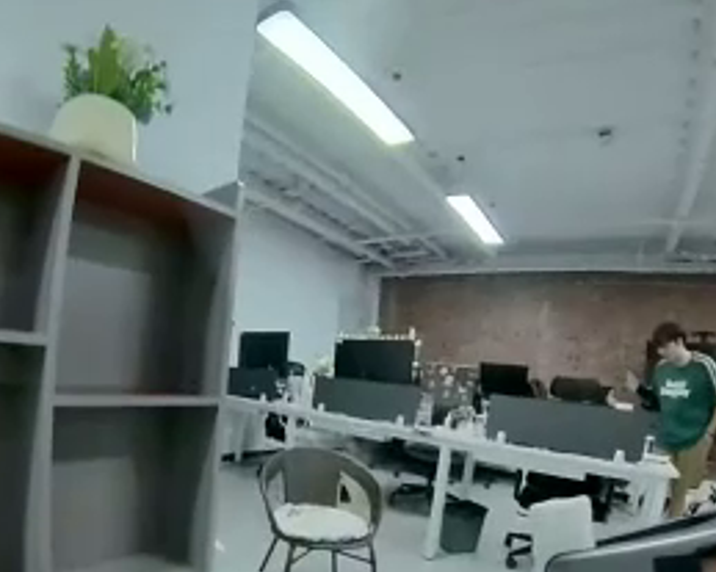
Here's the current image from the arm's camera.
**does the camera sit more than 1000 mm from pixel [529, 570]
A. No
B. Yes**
B. Yes

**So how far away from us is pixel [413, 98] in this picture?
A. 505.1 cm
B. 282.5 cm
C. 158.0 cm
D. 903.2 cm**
B. 282.5 cm

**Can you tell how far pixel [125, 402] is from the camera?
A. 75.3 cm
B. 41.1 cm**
B. 41.1 cm

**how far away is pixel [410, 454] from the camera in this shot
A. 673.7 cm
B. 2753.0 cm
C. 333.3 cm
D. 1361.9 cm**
C. 333.3 cm

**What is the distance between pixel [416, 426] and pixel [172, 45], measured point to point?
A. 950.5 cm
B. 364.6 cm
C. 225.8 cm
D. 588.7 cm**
C. 225.8 cm

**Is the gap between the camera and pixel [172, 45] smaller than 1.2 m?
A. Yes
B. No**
A. Yes

